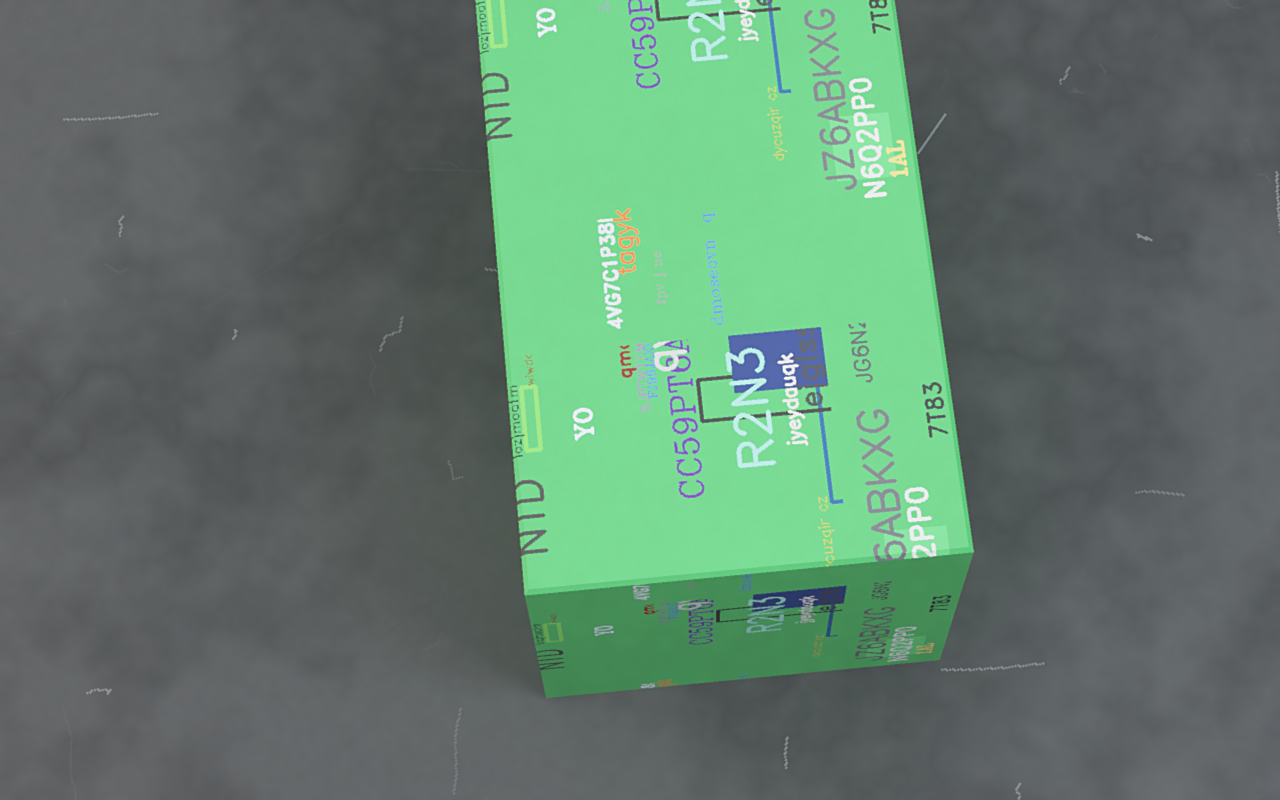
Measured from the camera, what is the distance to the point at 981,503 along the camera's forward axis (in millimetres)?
550

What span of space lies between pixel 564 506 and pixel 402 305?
4.18 inches

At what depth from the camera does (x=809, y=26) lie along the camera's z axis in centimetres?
50.7

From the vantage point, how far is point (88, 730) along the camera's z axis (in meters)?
0.537

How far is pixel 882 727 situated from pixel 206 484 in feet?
0.473

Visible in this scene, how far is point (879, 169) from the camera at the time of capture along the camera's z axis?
497 mm

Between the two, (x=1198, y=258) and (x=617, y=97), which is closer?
(x=617, y=97)

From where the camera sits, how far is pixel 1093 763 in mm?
531

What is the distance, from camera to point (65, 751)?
53.6 centimetres

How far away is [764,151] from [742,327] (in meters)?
0.035

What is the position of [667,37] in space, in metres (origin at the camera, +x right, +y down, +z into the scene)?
(0.005, -0.067, 0.507)

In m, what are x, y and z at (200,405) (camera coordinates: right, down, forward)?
(-0.090, 0.001, 0.561)

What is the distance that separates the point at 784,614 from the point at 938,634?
3.9cm

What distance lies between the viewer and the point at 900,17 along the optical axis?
0.589 metres

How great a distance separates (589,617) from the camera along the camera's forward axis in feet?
1.598

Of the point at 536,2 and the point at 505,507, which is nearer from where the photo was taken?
the point at 536,2

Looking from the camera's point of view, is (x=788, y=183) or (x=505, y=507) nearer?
(x=788, y=183)

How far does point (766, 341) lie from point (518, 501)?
0.172 ft

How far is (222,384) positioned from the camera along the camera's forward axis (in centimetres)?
56.2

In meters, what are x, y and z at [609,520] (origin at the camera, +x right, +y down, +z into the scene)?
(-0.005, 0.021, 0.474)

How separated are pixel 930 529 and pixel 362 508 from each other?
0.133 m
